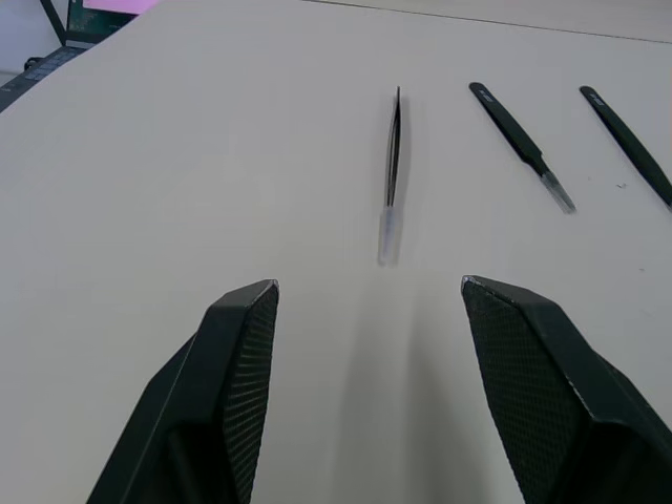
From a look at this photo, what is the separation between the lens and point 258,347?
0.08 m

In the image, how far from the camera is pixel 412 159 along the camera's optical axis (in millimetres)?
190

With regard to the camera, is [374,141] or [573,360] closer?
[573,360]

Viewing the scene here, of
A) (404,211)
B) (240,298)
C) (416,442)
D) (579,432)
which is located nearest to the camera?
(579,432)

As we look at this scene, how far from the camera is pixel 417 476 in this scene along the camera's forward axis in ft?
0.33

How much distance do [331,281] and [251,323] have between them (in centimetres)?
7.1

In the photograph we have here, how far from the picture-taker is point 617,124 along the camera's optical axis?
0.21 metres

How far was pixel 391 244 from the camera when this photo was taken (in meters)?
0.15

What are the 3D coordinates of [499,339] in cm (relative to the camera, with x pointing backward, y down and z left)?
(-8.1, 1.7, -3.2)

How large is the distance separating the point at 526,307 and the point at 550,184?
0.430ft

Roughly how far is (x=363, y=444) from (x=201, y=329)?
61 millimetres

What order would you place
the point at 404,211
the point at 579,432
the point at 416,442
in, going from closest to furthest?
the point at 579,432, the point at 416,442, the point at 404,211

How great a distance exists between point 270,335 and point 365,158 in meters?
0.12

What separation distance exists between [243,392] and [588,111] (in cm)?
23.9

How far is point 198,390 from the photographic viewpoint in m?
0.06

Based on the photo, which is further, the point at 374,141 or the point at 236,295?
the point at 374,141

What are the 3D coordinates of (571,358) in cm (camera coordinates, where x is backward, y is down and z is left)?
(-6.2, 1.6, -3.6)

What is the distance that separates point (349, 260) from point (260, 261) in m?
0.03

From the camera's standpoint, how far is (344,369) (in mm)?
121

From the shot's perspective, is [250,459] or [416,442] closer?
[250,459]

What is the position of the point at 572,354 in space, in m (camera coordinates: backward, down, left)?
(-0.062, 0.016, -0.036)

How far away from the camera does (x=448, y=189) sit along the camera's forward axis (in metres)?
0.18

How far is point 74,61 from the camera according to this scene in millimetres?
258
